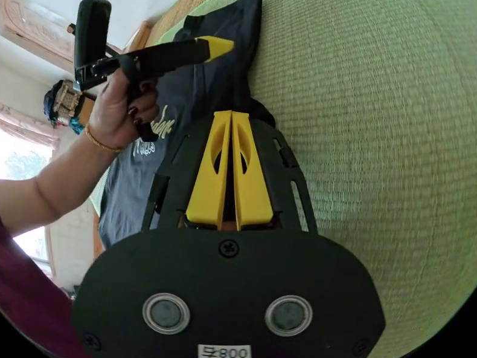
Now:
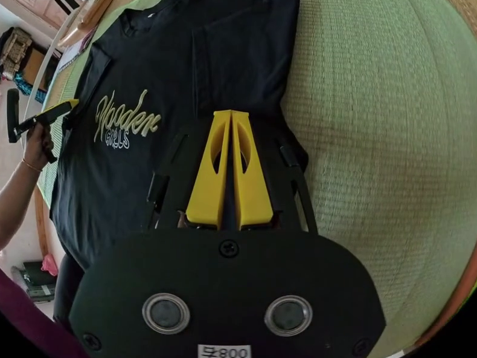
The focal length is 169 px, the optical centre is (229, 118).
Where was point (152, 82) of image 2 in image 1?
[169, 96]
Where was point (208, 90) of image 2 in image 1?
[202, 92]
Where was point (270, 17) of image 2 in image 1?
[243, 20]
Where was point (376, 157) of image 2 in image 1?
[354, 109]
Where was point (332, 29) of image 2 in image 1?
[294, 8]
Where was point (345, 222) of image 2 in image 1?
[327, 193]
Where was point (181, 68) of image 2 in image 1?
[187, 82]
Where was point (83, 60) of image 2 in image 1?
hidden
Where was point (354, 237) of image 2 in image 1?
[343, 212]
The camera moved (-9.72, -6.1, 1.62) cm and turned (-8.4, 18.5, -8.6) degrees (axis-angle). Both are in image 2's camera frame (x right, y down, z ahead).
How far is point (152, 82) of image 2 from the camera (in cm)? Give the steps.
Same point in image 1: (169, 96)
Lens distortion: too large to triangulate
Depth ≈ 29.1 cm
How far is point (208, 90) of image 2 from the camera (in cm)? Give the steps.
Same point in image 1: (202, 92)
Lens distortion: small
Without the rotation = (202, 92) rotated by (8.4, -18.5, 8.6) degrees = (146, 52)
Shift in x = 146 − 208 = -62 px
Pixels from centre = 146 − 229 = -83 px
Depth = (focal length × move right − pixels from centre × move ahead) / shift = (169 × (-9.72) − (-83) × 1.62) / (-62) = (-1642.68 − (-134.46)) / (-62) = -1508.22 / (-62) = 24.3 cm
